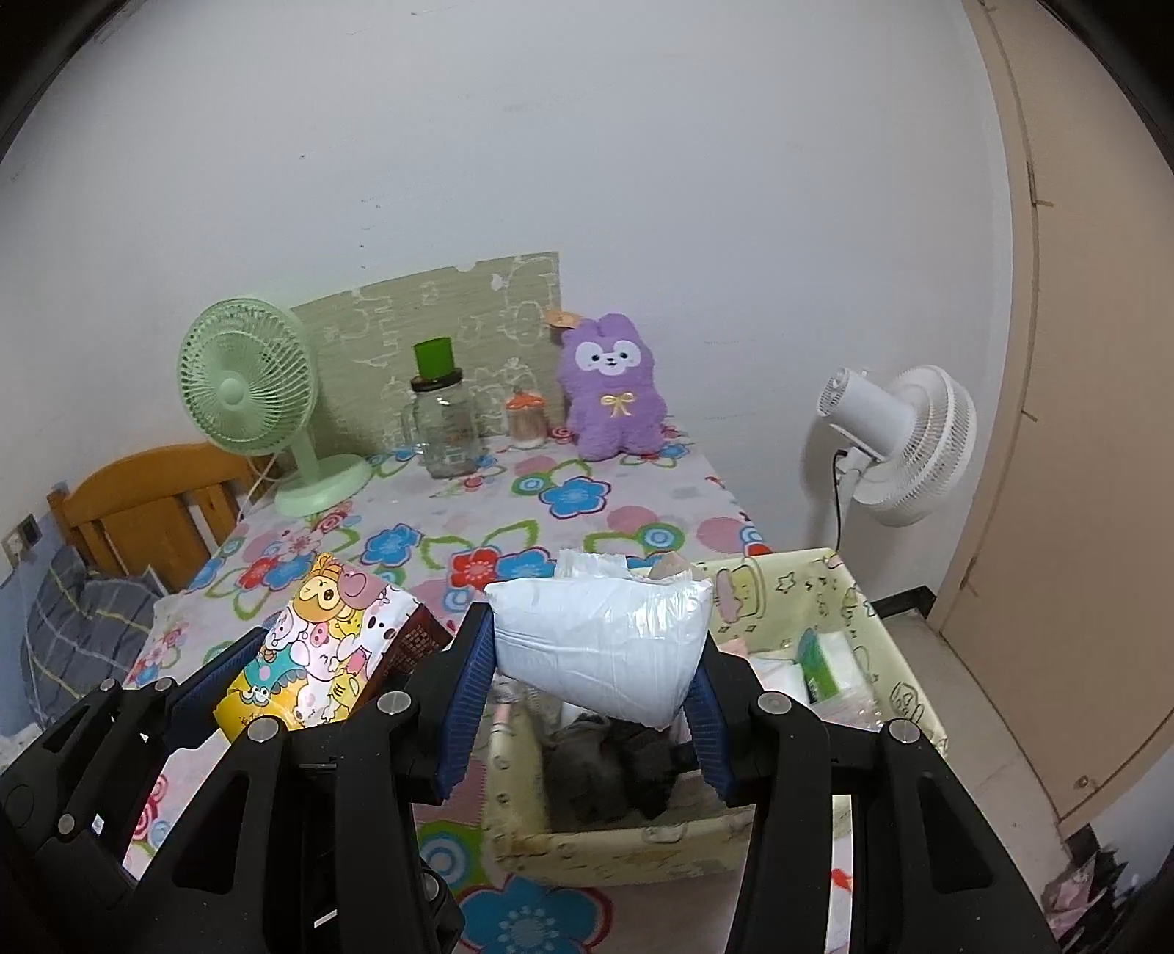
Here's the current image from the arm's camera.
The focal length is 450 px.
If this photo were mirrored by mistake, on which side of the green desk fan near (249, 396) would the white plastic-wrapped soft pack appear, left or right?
left
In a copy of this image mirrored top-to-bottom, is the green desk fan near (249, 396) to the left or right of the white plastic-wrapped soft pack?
left
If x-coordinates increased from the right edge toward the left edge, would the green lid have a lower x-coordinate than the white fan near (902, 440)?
no
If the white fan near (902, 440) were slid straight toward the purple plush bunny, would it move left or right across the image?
left
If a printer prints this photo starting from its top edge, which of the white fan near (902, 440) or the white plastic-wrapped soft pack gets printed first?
the white fan
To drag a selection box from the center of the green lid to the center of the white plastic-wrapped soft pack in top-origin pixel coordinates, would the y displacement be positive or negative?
positive
